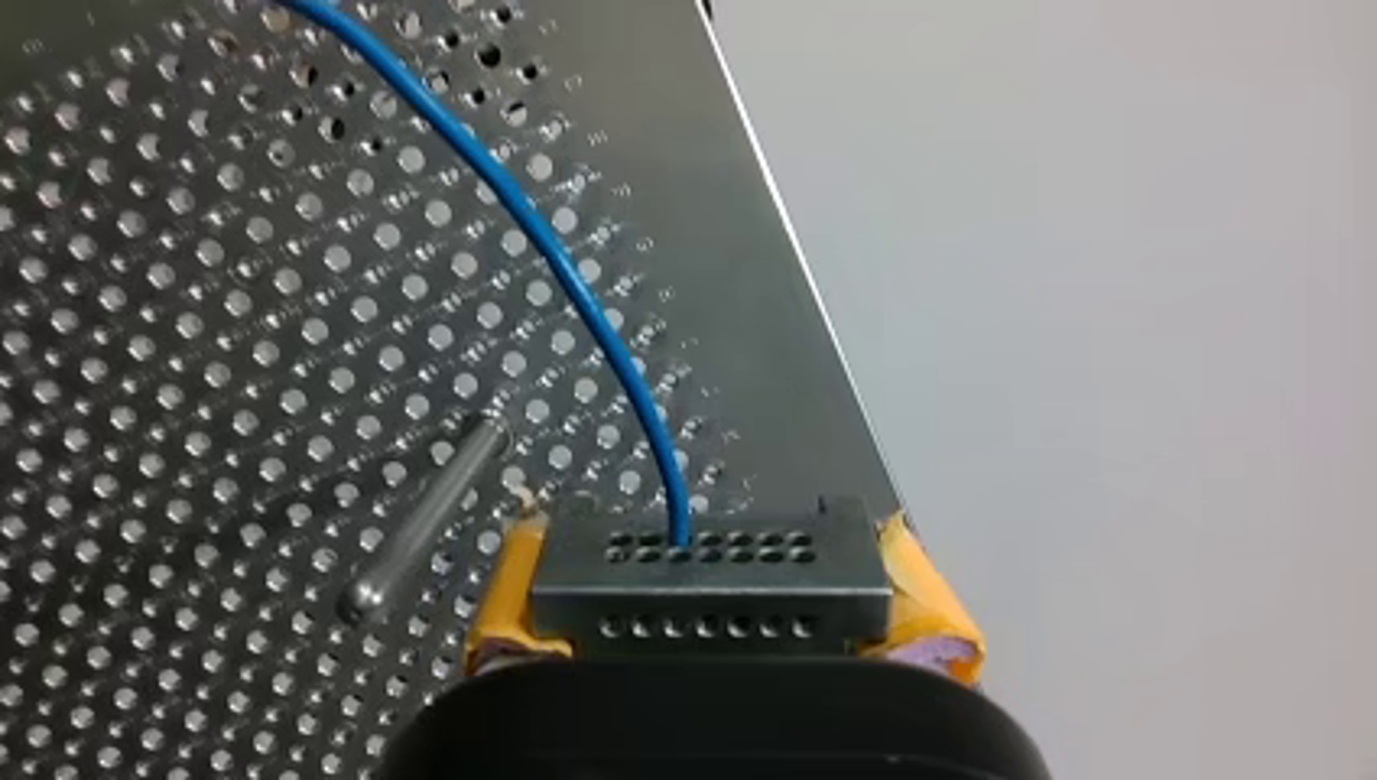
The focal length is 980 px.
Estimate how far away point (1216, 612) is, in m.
0.401
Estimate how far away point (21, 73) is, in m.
0.334
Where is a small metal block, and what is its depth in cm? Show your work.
Position in the image: (771, 589)
Edges: (533, 584), (884, 575)
Size in pixels = √((884 − 533)² + (584 − 575)²) = 351 px
Real size ≈ 4.0 cm
Distance = focal length × real size ÷ size in pixels = 980 × 4.0 ÷ 351 = 11.2 cm
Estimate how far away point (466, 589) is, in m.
0.384
